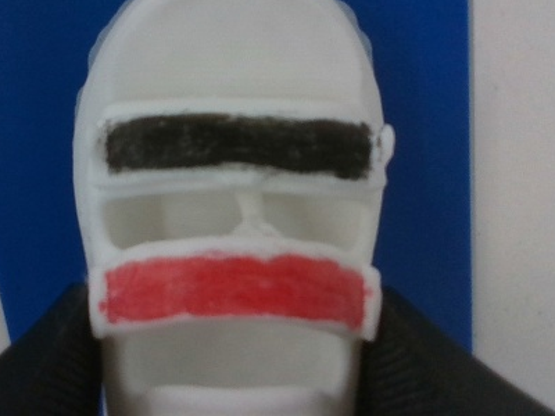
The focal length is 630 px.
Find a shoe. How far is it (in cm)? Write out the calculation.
Pixel: (232, 182)
Opposite edges: (74, 185), (385, 185)
Size in pixels = 385 − 74 = 311 px
True size ≈ 5.7 cm
Depth = focal length × true size ÷ size in pixels = 630 × 5.7 ÷ 311 = 11.5 cm
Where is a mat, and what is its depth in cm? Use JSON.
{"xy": [0, 82], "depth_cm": 13.0}
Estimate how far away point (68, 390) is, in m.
0.093
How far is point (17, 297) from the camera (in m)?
0.140
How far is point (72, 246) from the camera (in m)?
0.138
